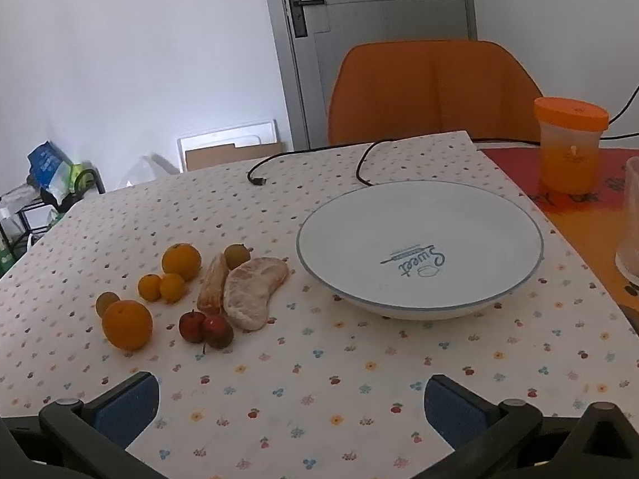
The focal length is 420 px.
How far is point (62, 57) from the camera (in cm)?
157.9
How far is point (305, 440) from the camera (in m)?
0.23
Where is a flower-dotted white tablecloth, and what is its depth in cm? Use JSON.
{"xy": [333, 400], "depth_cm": 25.6}
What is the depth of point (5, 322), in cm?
40.0
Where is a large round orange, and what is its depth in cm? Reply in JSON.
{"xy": [127, 324], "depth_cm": 31.4}
